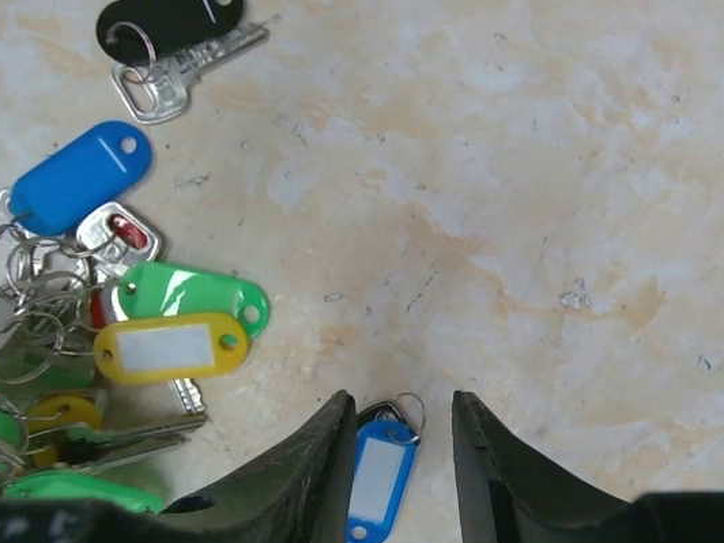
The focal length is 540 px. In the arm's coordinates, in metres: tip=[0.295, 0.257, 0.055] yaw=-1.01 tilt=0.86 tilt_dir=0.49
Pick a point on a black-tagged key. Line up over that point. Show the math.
Black-tagged key: pixel (177, 23)
Spot straight below the gripper: (398, 382)
Offset right in the image ≈ -0.074 m
Offset up in the image ≈ 0.120 m
Image right, in the arm's axes = (cos(yaw), sin(yaw)) = (cos(-1.01), sin(-1.01)) = (0.532, -0.847)
Image up, in the arm's axes = (-sin(yaw), cos(yaw)) = (0.847, 0.532)
Move = offset right × image right + offset up × image up = -0.074 × (0.532, -0.847) + 0.120 × (0.847, 0.532) = (0.062, 0.127) m
Target = tip + move = (0.295, 0.257) + (0.062, 0.127) = (0.357, 0.384) m
Length of the move = √(0.062² + 0.127²) = 0.141 m
Lined up before moving (within 0.02 m)? 0.141 ≥ 0.02, so no
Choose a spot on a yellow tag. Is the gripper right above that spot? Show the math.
Yellow tag: pixel (204, 344)
Spot straight below the gripper: (398, 382)
Offset right in the image ≈ -0.067 m
Offset up in the image ≈ 0.014 m
Image right, in the arm's axes = (cos(yaw), sin(yaw)) = (cos(-1.01), sin(-1.01)) = (0.532, -0.847)
Image up, in the arm's axes = (-sin(yaw), cos(yaw)) = (0.847, 0.532)
Move = offset right × image right + offset up × image up = -0.067 × (0.532, -0.847) + 0.014 × (0.847, 0.532) = (-0.024, 0.064) m
Target = tip + move = (0.295, 0.257) + (-0.024, 0.064) = (0.271, 0.321) m
Length of the move = √((-0.024)² + 0.064²) = 0.068 m
Lined up (within 0.02 m)? 0.068 ≥ 0.02, so no
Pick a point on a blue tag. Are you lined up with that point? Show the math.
Blue tag: pixel (108, 159)
Spot straight below the gripper: (398, 382)
Offset right in the image ≈ -0.098 m
Offset up in the image ≈ 0.076 m
Image right, in the arm's axes = (cos(yaw), sin(yaw)) = (cos(-1.01), sin(-1.01)) = (0.532, -0.847)
Image up, in the arm's axes = (-sin(yaw), cos(yaw)) = (0.847, 0.532)
Move = offset right × image right + offset up × image up = -0.098 × (0.532, -0.847) + 0.076 × (0.847, 0.532) = (0.012, 0.123) m
Target = tip + move = (0.295, 0.257) + (0.012, 0.123) = (0.307, 0.380) m
Length of the move = √(0.012² + 0.123²) = 0.124 m
Lined up (within 0.02 m)? 0.124 ≥ 0.02, so no
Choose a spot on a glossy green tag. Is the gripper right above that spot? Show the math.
Glossy green tag: pixel (155, 289)
Spot straight below the gripper: (398, 382)
Offset right in the image ≈ -0.082 m
Offset up in the image ≈ 0.033 m
Image right, in the arm's axes = (cos(yaw), sin(yaw)) = (cos(-1.01), sin(-1.01)) = (0.532, -0.847)
Image up, in the arm's axes = (-sin(yaw), cos(yaw)) = (0.847, 0.532)
Move = offset right × image right + offset up × image up = -0.082 × (0.532, -0.847) + 0.033 × (0.847, 0.532) = (-0.016, 0.087) m
Target = tip + move = (0.295, 0.257) + (-0.016, 0.087) = (0.279, 0.344) m
Length of the move = √((-0.016)² + 0.087²) = 0.088 m
Lined up (within 0.02 m)? 0.088 ≥ 0.02, so no
